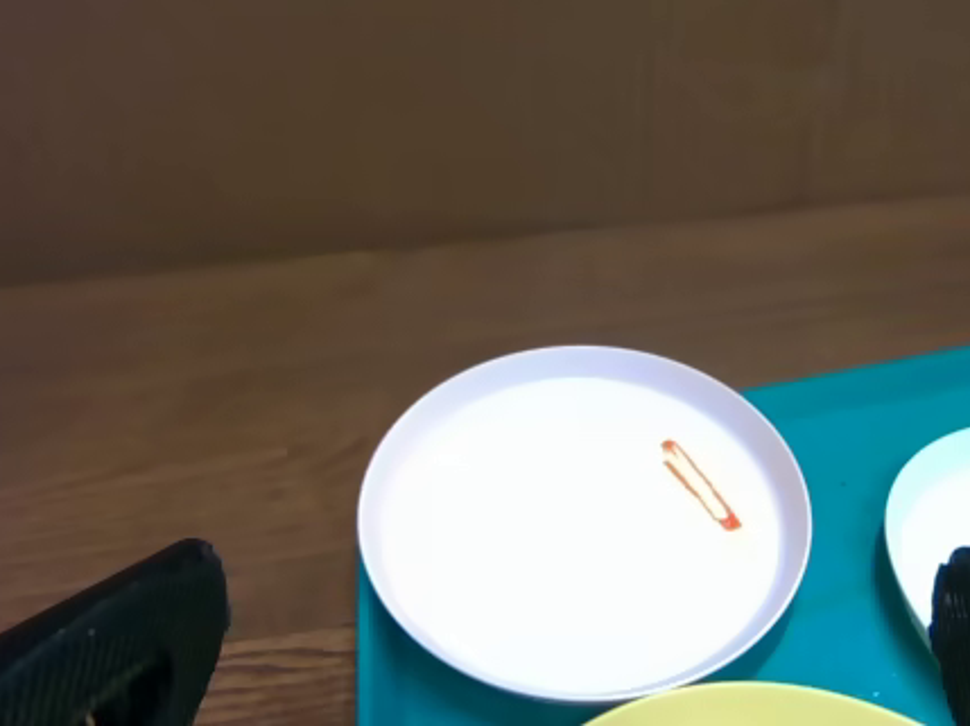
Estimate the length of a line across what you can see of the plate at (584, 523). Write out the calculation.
True span ≈ 18.1 cm
Edge pixels: (358, 524), (810, 524)
Span in the image = 810 - 358 = 452 px
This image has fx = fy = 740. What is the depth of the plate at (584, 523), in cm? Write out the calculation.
Depth = focal length * true span / span in the image = 740 * 18.1 / 452 = 29.6 cm
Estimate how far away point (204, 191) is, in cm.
57.3
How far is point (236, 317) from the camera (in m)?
0.516
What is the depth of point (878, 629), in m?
0.277
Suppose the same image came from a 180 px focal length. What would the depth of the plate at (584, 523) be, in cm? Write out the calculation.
Depth = focal length * true span / span in the image = 180 * 18.1 / 452 = 7.2 cm
